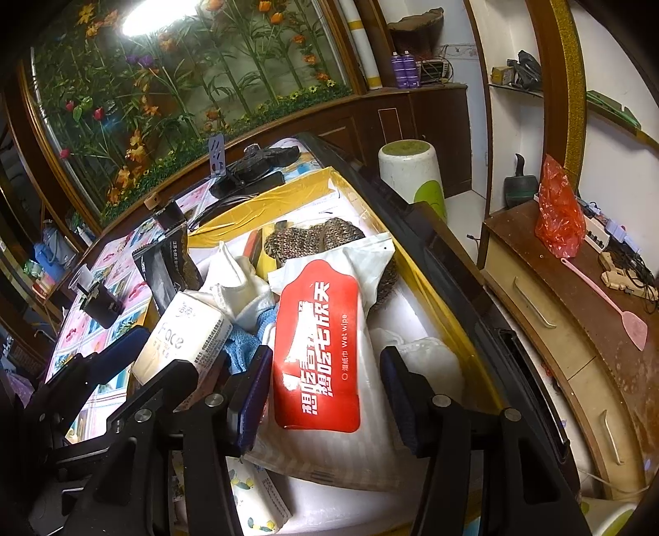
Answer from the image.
**does the spot at pixel x=515, y=356 sit further than 9.7 inches away from the lens
Yes or no?**
no

**Does the spot at pixel x=380, y=401 fall at a range of less than 9 inches from the camera? Yes or no?**
yes

**Distance of the spot at pixel x=515, y=356 relative to the spot at pixel x=380, y=401 in inches? No need to be exact. Spell it out.**
five inches

**Give me the range from the camera to the spot at pixel x=332, y=126. I need it in inches. No need to be exact. Spell it out.**
forty-six inches

**depth of the spot at pixel x=349, y=354
I need it in inches. No need to be exact. Spell it out.**
four inches

**Guess how far the spot at pixel x=388, y=336 is from the lens. I need it in inches. No need to be exact. Spell it out.**
five inches

**So how far away from us is the spot at pixel x=390, y=400 in this picture in inches? No need to be exact. Spell it out.**
four inches

